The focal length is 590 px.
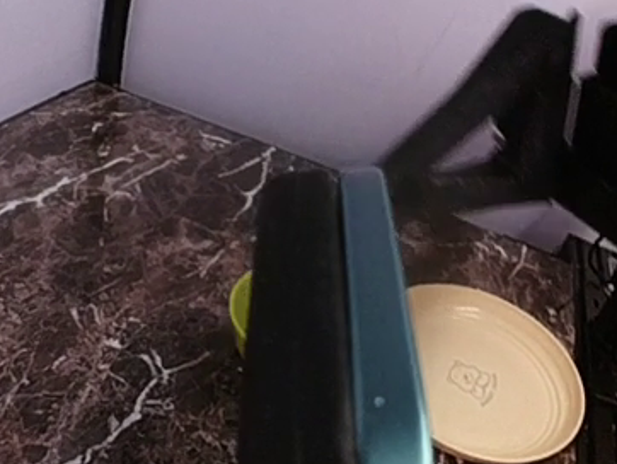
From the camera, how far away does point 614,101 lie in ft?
0.548

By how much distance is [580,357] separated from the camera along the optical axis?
0.537 meters

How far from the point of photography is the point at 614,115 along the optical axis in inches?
6.63

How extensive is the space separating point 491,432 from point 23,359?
36.2 centimetres

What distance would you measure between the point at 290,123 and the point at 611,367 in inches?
20.65

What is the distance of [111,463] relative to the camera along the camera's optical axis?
34.7 centimetres

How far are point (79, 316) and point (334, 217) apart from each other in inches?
16.43

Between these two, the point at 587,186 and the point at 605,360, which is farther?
the point at 605,360

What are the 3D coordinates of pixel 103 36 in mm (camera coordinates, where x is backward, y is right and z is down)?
(-825, -317, -295)

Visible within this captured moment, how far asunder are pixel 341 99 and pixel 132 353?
1.540 feet

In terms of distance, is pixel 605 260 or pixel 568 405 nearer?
pixel 568 405

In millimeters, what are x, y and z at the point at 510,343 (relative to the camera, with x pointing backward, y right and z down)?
(-516, 187, 105)

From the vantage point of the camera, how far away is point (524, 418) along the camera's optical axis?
0.444 m

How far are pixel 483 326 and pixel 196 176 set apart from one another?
13.77 inches

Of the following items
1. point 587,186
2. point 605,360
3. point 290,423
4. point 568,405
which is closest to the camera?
point 290,423

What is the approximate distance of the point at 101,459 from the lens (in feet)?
1.139

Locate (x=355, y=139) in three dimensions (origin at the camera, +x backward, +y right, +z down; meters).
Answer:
(-0.787, 0.063, -0.126)

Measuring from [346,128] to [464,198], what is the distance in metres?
0.627

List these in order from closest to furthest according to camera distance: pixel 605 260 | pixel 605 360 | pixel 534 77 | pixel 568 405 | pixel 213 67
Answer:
pixel 534 77 < pixel 568 405 < pixel 605 360 < pixel 605 260 < pixel 213 67

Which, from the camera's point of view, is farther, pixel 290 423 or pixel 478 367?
pixel 478 367

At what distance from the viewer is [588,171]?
0.595ft

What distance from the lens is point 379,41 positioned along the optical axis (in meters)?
0.713

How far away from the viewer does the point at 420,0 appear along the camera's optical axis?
26.39 inches
